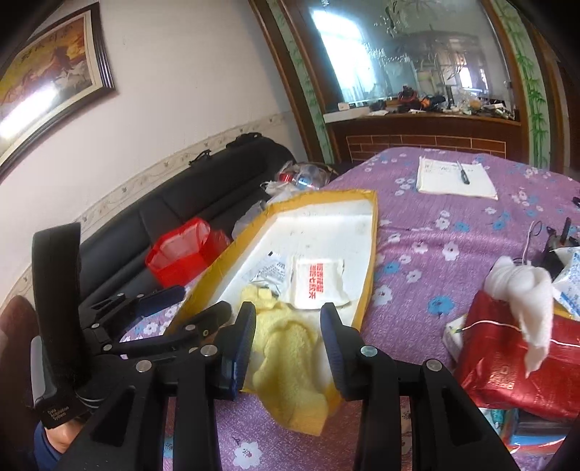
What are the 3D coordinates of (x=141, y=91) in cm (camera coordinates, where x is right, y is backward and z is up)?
(-87.8, -86.8, 96.5)

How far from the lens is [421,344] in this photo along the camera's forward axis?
6.01 inches

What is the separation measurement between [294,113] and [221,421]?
5.692ft

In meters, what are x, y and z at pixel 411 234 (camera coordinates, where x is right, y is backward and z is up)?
(0.159, -0.250, 0.019)

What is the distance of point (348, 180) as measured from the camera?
46.9cm

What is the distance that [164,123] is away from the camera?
105.4 cm

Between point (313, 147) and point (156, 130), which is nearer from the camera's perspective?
point (156, 130)

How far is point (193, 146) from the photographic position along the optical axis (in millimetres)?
1220

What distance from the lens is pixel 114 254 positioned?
2.787 ft

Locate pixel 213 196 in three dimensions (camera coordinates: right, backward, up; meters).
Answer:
(-0.395, -1.147, 0.294)

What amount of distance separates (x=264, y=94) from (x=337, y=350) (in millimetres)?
1881

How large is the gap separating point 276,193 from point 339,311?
986mm

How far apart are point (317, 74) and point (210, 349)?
159.4cm

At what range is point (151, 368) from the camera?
2.43 inches

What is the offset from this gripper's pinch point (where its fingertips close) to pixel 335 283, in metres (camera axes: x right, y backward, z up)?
(0.052, -0.105, 0.000)

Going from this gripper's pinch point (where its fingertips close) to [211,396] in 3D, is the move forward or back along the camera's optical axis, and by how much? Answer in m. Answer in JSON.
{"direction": "back", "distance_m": 0.071}

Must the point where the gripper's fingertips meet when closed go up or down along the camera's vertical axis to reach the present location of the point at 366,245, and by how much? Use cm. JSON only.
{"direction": "up", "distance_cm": 4.2}

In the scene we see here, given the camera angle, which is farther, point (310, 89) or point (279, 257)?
point (310, 89)

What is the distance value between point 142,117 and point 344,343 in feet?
4.876

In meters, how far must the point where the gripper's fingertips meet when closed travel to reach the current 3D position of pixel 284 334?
0.034

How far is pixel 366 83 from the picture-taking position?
3.542 ft

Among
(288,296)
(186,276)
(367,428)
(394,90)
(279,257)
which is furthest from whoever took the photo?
(394,90)

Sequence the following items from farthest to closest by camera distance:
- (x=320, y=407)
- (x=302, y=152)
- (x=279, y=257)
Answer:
(x=302, y=152) → (x=279, y=257) → (x=320, y=407)

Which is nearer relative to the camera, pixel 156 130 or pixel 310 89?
pixel 156 130

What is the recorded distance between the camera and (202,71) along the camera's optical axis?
1068mm

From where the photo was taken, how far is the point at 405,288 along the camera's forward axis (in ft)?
0.678

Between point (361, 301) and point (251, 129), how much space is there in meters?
1.629
